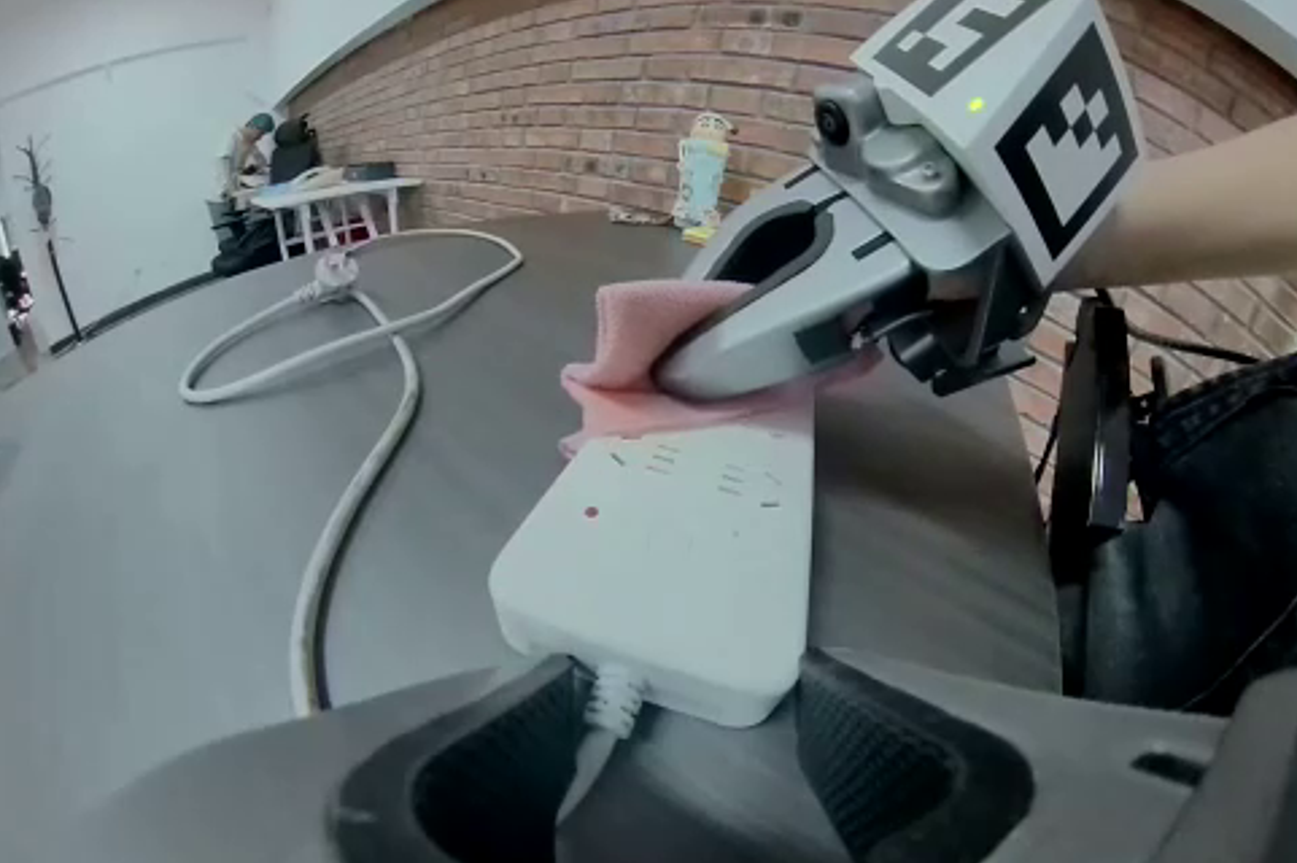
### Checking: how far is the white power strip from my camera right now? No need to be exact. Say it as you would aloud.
Eleven centimetres

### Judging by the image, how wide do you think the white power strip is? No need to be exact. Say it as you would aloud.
Nine centimetres

